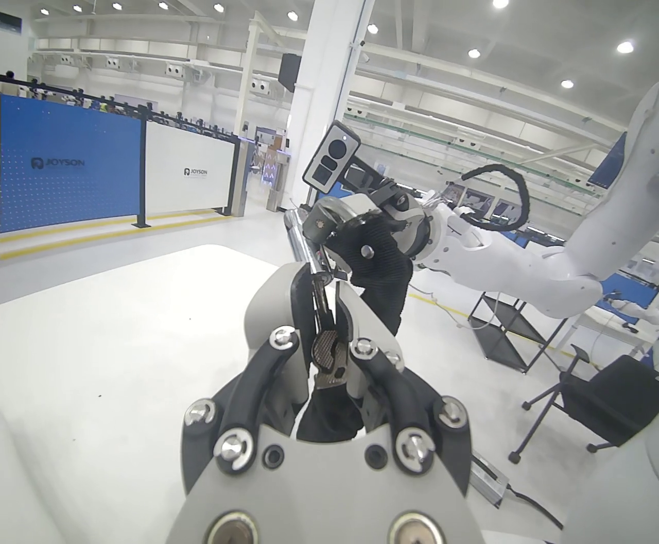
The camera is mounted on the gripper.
> how far away is pixel (461, 222) from the camera in this shot
approx. 295 mm
> how far apart pixel (405, 238) and pixel (193, 417)
approx. 224 mm
> Which sits further from the lens, pixel (108, 387) or pixel (76, 458)?
pixel (108, 387)
> So how far away from us is pixel (223, 217) in this picture?
approx. 3689 mm
> Please report the distance between the lens and pixel (422, 180).
approx. 5463 mm
